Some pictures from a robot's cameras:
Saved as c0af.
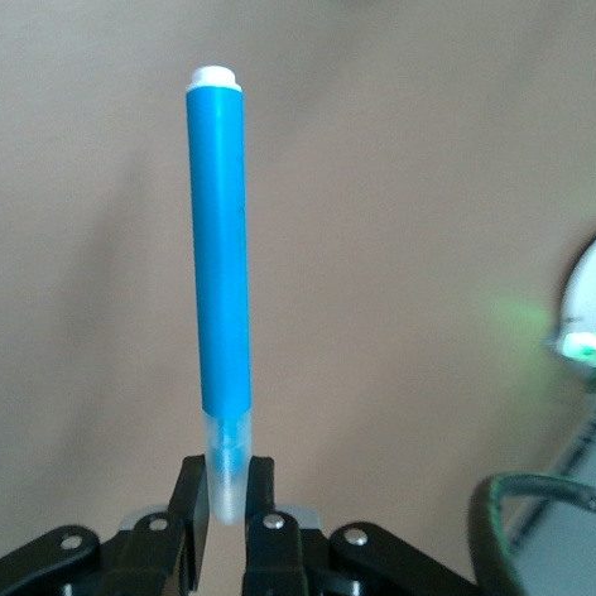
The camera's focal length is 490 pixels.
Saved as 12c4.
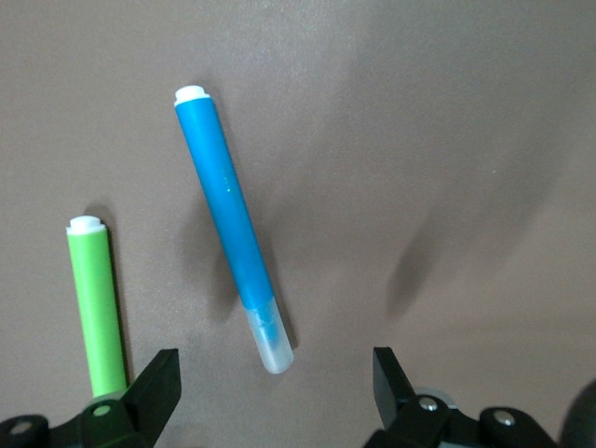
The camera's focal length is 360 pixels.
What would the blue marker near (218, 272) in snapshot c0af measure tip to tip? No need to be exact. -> 0.13 m
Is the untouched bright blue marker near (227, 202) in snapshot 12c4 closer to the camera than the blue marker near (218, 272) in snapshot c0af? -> No
